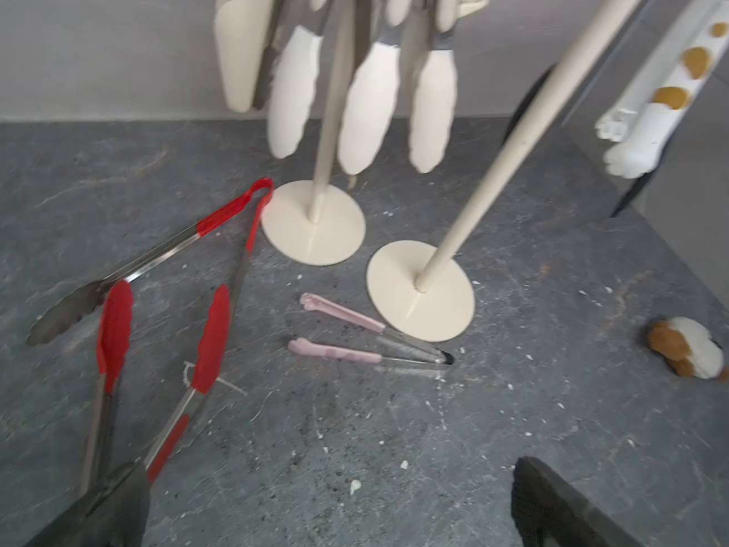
Any idea how wide the small brown-and-white plush is (m)?
=> 0.061
